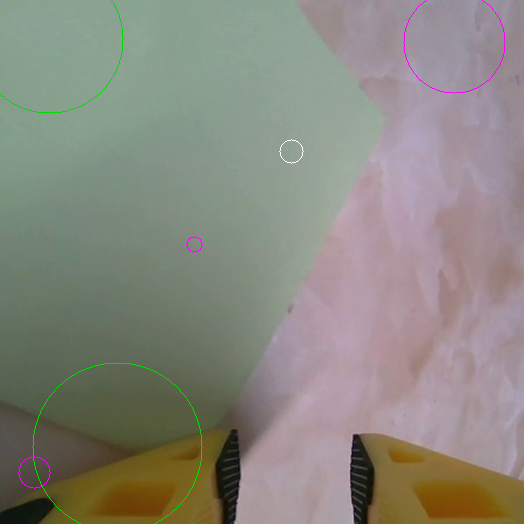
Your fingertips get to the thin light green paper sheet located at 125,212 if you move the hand 3.0 cm left, 4.8 cm up and 1.0 cm forward.
